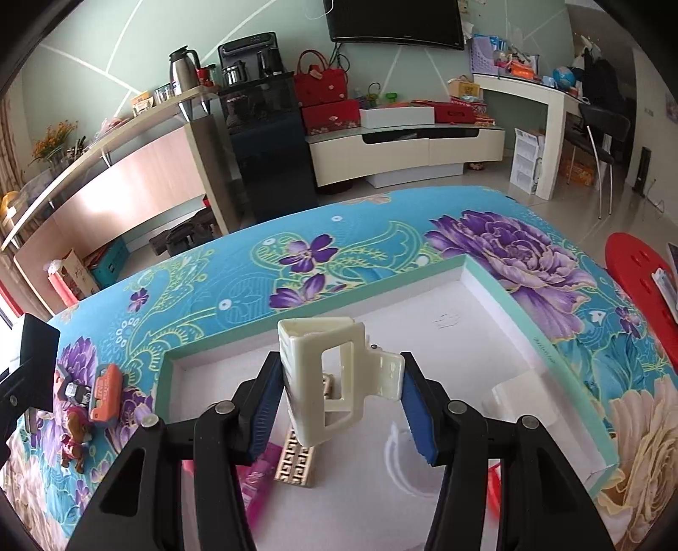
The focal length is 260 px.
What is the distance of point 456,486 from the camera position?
1.71 inches

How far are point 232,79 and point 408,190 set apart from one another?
106.9 cm

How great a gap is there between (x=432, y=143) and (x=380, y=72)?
569mm

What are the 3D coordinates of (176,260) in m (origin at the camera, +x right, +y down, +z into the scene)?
(-0.236, -0.046, 0.326)

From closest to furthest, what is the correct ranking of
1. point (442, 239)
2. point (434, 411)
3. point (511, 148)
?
point (434, 411)
point (442, 239)
point (511, 148)

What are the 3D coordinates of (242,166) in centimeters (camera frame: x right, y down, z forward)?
(-42.5, -55.6, 100.4)

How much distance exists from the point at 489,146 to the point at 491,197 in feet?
4.657

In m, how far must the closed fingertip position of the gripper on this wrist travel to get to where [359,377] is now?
0.029

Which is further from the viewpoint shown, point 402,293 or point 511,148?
point 511,148

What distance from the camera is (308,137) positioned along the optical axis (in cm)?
113.7

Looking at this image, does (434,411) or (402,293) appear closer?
(434,411)

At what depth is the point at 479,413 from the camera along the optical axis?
0.223ft

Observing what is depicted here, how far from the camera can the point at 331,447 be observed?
0.148 meters

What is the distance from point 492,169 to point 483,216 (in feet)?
5.589

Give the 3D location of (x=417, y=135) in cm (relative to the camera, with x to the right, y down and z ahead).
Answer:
(42.2, -82.9, 115.8)

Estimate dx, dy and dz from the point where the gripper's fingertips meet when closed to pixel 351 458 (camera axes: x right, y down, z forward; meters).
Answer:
(0.008, 0.070, 0.012)

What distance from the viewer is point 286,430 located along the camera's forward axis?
15.9cm

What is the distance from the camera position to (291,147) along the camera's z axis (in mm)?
1015

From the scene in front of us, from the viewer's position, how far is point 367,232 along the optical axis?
0.988ft

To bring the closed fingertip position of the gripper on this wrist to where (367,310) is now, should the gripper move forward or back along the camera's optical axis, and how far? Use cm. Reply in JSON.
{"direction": "forward", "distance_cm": 9.0}

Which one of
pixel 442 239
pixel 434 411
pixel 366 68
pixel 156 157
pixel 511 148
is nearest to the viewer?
pixel 434 411

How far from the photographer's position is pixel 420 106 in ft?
3.588

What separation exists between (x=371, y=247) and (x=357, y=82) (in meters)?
1.449

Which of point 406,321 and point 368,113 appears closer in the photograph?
point 406,321

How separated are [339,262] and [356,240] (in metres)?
0.038

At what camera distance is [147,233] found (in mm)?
1325

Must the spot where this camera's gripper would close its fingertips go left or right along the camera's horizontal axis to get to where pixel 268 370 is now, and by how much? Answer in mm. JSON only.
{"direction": "left", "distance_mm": 28}
